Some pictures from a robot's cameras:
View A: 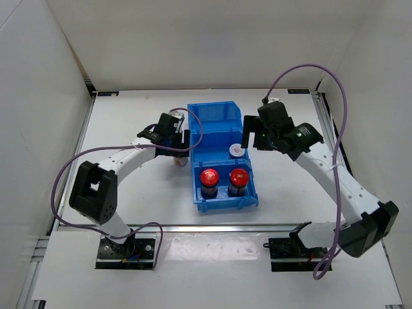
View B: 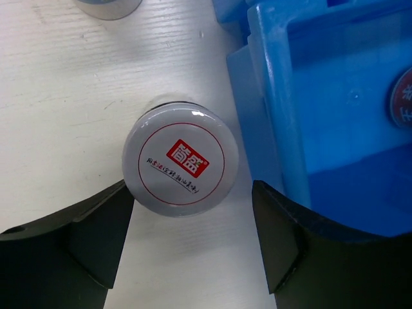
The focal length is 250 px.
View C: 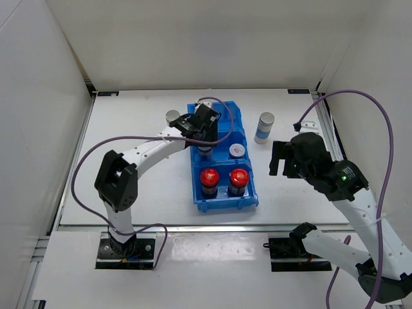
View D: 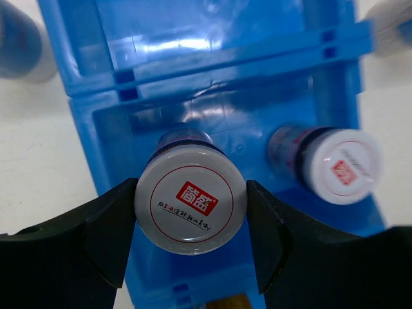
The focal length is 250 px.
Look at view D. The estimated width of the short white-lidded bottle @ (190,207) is 6 centimeters.
